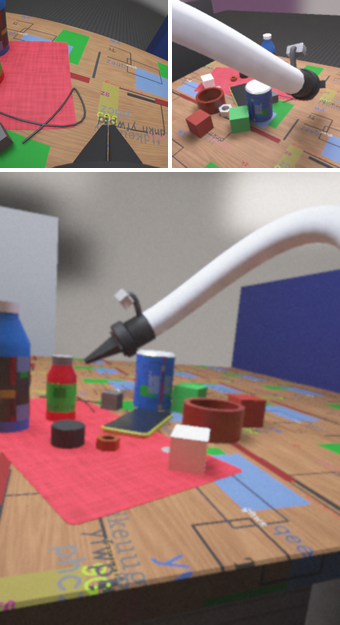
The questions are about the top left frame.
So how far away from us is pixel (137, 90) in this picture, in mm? 273 mm or so.
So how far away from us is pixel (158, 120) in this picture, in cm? I'd say 23.3 cm.
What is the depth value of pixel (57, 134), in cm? Somewhere near 18.8 cm.
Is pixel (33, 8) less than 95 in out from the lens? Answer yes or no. Yes
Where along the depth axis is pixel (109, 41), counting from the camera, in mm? That's 372 mm.
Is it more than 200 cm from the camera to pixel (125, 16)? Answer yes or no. Yes
